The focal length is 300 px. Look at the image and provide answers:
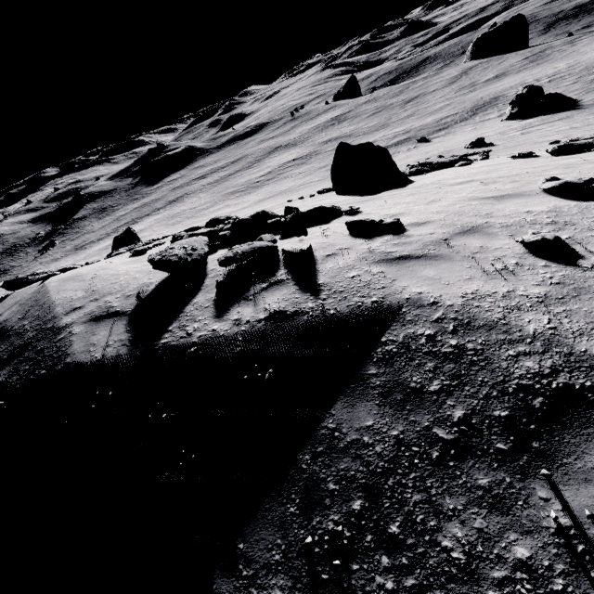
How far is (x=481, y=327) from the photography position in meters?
3.54

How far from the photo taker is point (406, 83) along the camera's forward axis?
7956cm

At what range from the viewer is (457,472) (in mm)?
2660

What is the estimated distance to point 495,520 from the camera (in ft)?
7.78

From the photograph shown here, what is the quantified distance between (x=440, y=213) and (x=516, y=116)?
33046 mm

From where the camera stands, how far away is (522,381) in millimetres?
2986

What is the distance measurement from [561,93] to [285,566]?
46.6 metres

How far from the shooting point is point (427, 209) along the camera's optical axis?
763 centimetres

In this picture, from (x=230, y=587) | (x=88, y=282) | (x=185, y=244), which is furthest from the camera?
(x=88, y=282)

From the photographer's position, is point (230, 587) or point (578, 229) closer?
point (230, 587)

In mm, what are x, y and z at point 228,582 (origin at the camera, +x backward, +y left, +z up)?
(-2670, 613, -2566)

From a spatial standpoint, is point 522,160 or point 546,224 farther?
point 522,160

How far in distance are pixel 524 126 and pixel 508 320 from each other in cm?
3232

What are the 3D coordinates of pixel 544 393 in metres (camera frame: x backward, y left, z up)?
(-2.85, -2.37, -0.93)

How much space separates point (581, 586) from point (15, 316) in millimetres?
11640

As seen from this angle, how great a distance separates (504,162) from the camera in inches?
494

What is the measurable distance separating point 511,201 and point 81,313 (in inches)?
398

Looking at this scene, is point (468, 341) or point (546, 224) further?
point (546, 224)

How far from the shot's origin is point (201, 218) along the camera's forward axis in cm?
3972

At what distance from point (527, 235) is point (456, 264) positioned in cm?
136

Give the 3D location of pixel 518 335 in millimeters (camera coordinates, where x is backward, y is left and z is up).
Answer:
(-3320, -2475, -431)

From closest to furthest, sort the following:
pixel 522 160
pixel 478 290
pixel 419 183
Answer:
1. pixel 478 290
2. pixel 419 183
3. pixel 522 160

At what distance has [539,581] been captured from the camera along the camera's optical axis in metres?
2.08
